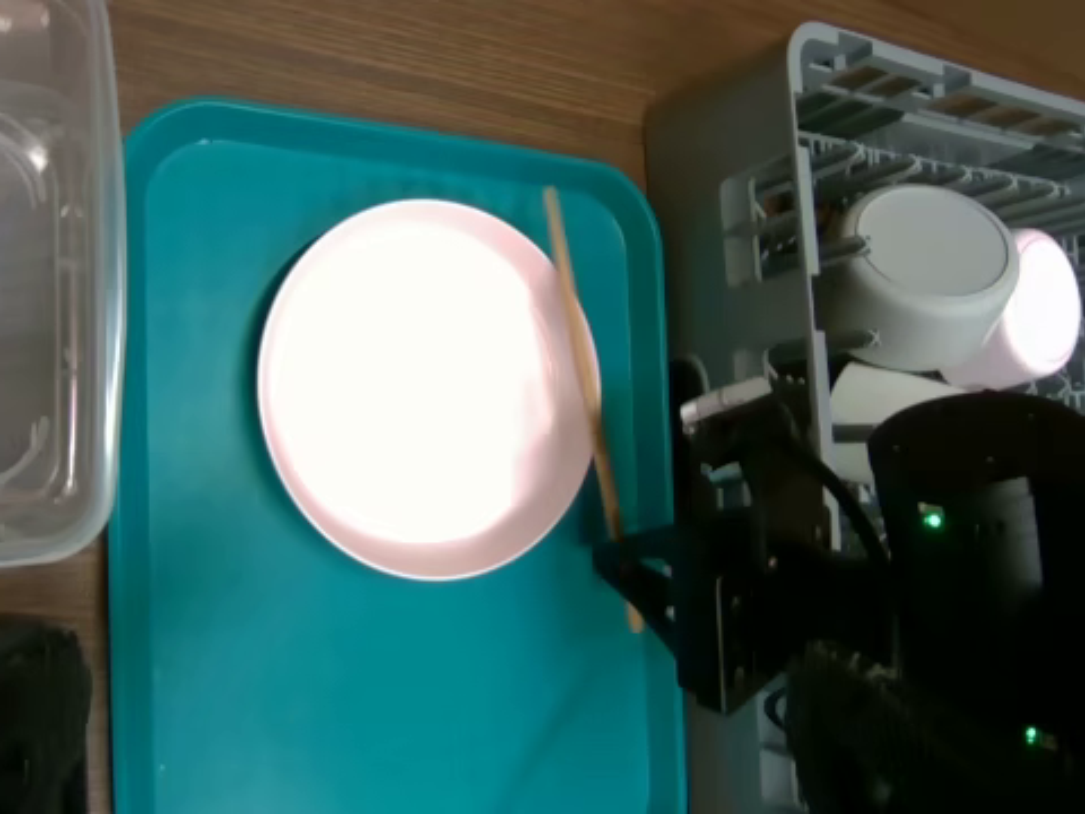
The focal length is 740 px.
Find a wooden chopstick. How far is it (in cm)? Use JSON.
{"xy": [577, 331], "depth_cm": 39.7}
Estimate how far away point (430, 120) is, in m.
0.395
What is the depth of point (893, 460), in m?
0.233
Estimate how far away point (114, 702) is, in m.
0.295
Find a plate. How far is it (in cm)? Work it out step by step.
Location: (421, 403)
Edge pixels: (379, 207), (456, 577)
Apparent size = √((456 - 379)² + (577 - 207)²) = 378 px
Real size ≈ 18.4 cm
Distance from the camera = focal length × real size / apparent size = 740 × 18.4 / 378 = 36.0 cm
